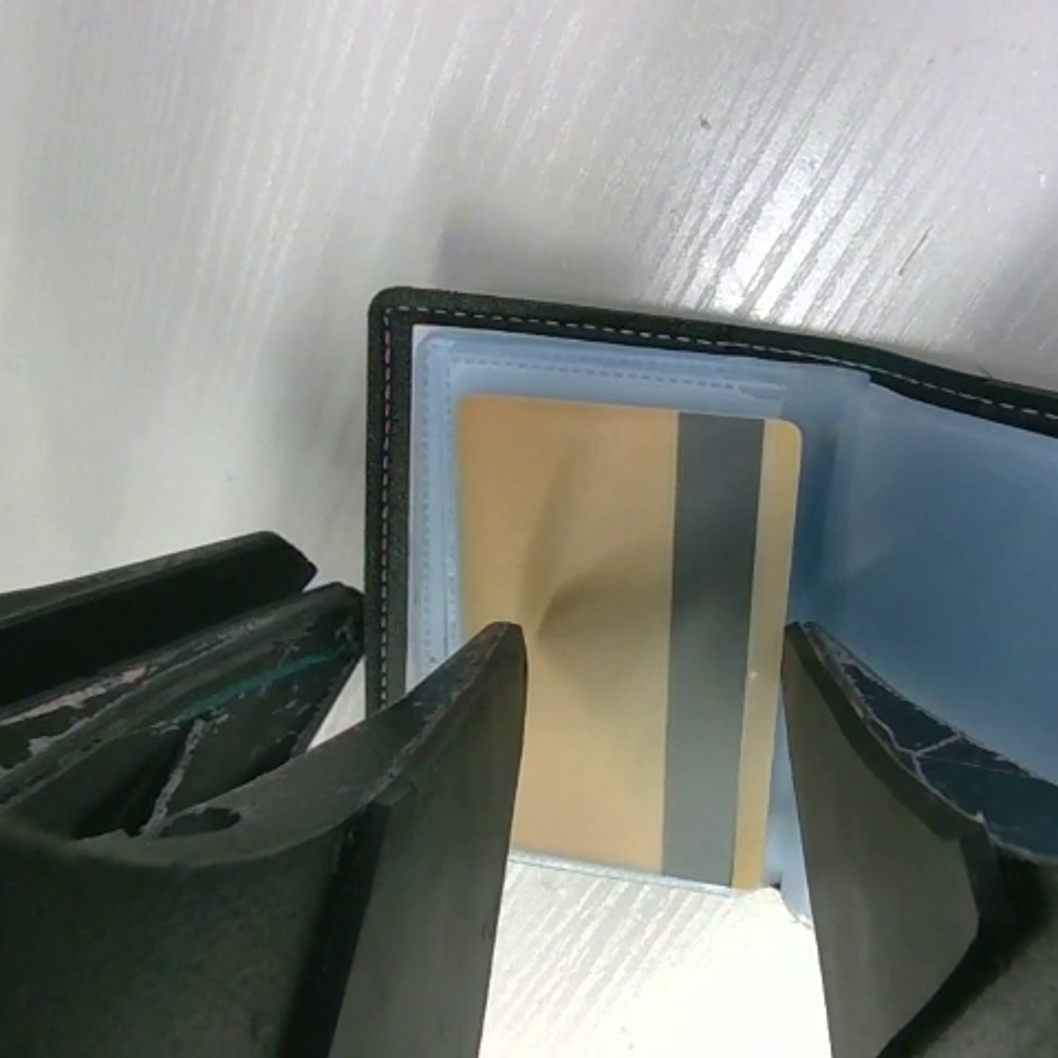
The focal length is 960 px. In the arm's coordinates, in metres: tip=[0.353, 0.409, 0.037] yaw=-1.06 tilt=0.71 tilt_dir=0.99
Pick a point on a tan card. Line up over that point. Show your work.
Tan card: pixel (580, 574)
Going straight down, the gripper lands at: (663, 628)
Offset right in the image ≈ -0.014 m
Offset up in the image ≈ 0.008 m
Image right, in the arm's axes = (cos(yaw), sin(yaw)) = (cos(-1.06), sin(-1.06)) = (0.489, -0.872)
Image up, in the arm's axes = (-sin(yaw), cos(yaw)) = (0.872, 0.489)
Move = offset right × image right + offset up × image up = -0.014 × (0.489, -0.872) + 0.008 × (0.872, 0.489) = (0.000, 0.016) m
Goal = tip + move = (0.353, 0.409) + (0.000, 0.016) = (0.353, 0.425) m
Distance to move = √(0.000² + 0.016²) = 0.016 m
Already lined up (within 0.02 m)? 0.016 < 0.02, so yes
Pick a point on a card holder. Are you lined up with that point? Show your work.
Card holder: pixel (1032, 585)
Going straight down, the gripper lands at: (663, 628)
Offset right in the image ≈ 0.054 m
Offset up in the image ≈ 0.015 m
Image right, in the arm's axes = (cos(yaw), sin(yaw)) = (cos(-1.06), sin(-1.06)) = (0.489, -0.872)
Image up, in the arm's axes = (-sin(yaw), cos(yaw)) = (0.872, 0.489)
Move = offset right × image right + offset up × image up = 0.054 × (0.489, -0.872) + 0.015 × (0.872, 0.489) = (0.039, -0.040) m
Goal = tip + move = (0.353, 0.409) + (0.039, -0.040) = (0.392, 0.369) m
Distance to move = √(0.039² + (-0.040)²) = 0.056 m
Lined up (within 0.02 m)? 0.056 ≥ 0.02, so no
